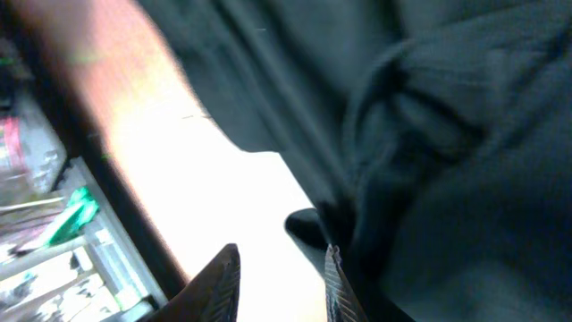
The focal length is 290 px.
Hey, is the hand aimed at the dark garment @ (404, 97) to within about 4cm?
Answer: no
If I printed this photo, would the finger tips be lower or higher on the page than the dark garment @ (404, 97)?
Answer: lower
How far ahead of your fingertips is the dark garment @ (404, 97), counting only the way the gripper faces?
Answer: 1.8cm
